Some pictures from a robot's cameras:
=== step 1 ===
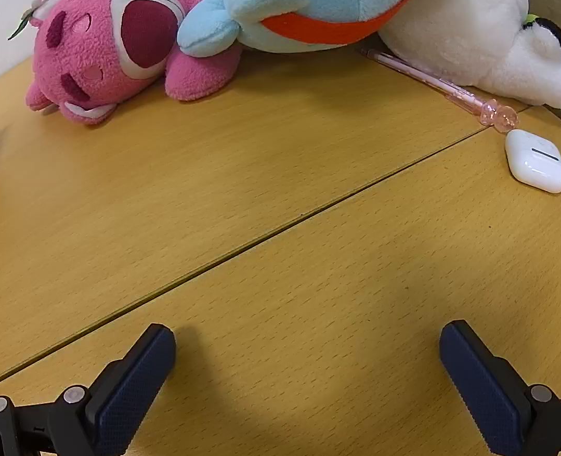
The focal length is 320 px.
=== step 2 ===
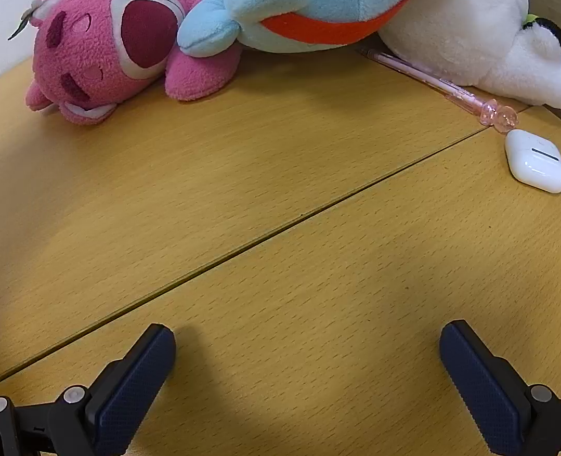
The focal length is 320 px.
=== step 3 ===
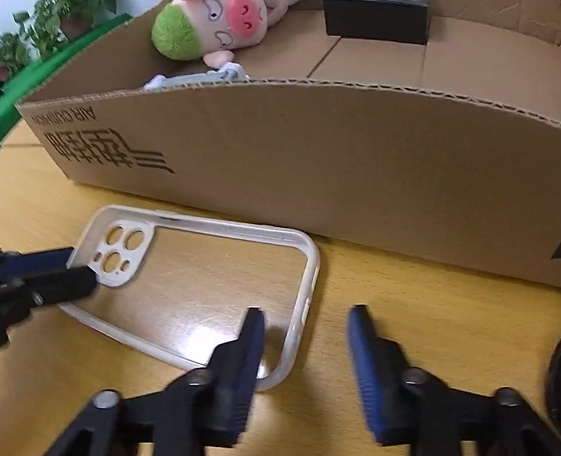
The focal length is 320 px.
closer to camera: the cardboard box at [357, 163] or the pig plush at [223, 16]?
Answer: The cardboard box.
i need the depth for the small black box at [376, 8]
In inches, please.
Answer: 9.3 inches.
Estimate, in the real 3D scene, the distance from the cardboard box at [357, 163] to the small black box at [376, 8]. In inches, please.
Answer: 9.4 inches.
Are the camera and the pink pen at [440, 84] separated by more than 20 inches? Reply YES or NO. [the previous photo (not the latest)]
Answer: NO.
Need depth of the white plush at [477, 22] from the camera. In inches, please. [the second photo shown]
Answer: 6.8 inches.
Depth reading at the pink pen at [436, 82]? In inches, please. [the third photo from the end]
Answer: 8.4 inches.
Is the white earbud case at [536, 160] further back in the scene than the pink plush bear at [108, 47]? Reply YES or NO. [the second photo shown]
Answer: NO.
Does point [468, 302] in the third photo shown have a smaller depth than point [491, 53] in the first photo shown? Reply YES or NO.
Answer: YES.
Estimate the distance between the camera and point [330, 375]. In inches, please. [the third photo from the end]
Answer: 4.2 inches.
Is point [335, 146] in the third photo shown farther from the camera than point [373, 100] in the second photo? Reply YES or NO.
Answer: NO.
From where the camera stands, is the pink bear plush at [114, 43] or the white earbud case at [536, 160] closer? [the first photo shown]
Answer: The white earbud case.
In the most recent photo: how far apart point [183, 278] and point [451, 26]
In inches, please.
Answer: 14.2 inches.
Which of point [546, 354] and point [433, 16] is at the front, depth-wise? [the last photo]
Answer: Point [546, 354].
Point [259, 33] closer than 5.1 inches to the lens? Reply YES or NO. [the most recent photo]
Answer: NO.
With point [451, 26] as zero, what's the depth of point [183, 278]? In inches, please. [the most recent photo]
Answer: -4.3 inches.
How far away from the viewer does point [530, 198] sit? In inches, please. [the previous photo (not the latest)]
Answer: 5.8 inches.
